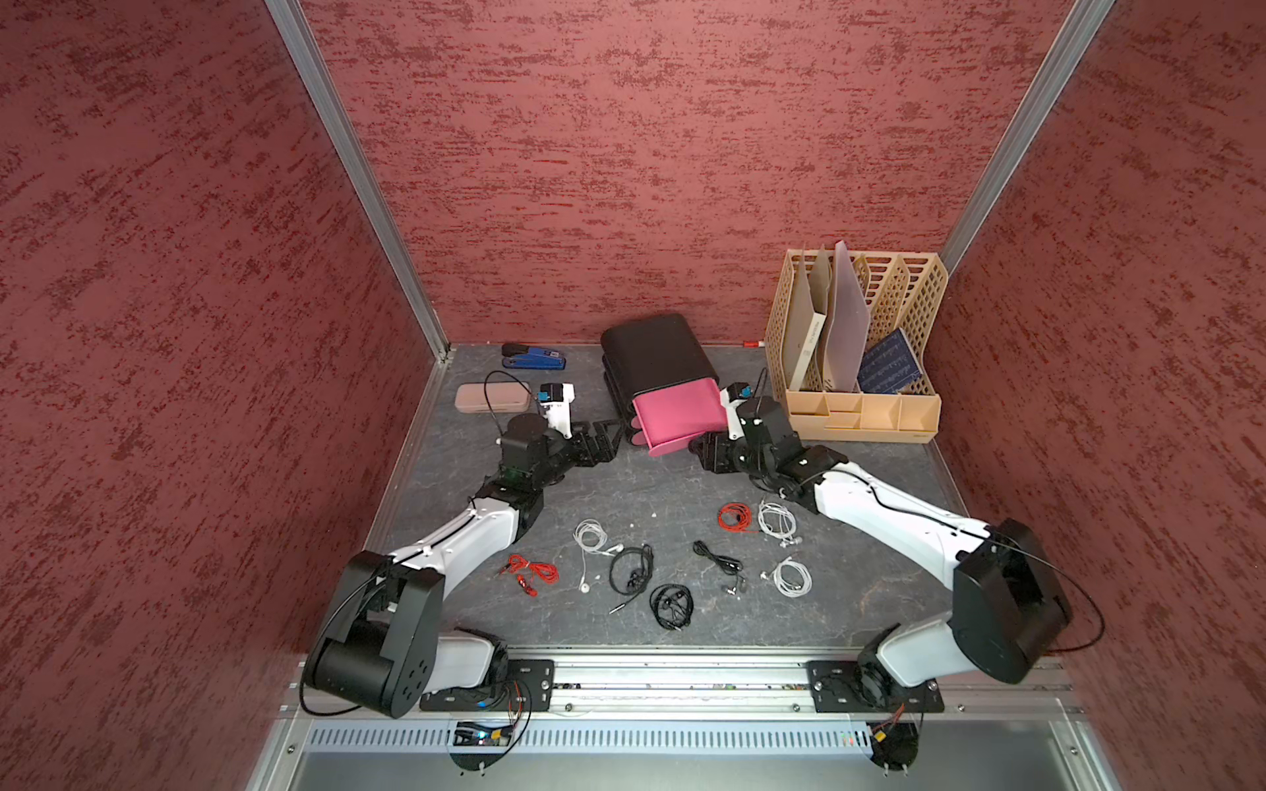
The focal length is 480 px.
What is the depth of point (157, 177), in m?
0.54
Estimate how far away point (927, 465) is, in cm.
102.9
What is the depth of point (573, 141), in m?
0.87
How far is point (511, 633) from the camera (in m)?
0.81
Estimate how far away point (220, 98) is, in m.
0.63
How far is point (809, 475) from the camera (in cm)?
60.5
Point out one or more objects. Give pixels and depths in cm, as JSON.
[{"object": "blue black stapler", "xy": [523, 356], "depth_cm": 117.5}, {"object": "dark blue notebook", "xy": [889, 364], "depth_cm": 103.9}, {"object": "beige paper folder", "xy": [810, 304], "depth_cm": 88.0}, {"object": "translucent grey folder", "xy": [845, 337], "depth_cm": 104.5}]
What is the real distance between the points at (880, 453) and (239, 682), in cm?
116.9
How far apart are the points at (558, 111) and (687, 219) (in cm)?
31.4
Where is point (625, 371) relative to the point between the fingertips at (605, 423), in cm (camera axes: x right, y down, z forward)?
3.1, -9.9, 10.7
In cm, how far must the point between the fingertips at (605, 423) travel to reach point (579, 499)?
20.1
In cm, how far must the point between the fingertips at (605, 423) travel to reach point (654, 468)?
20.2
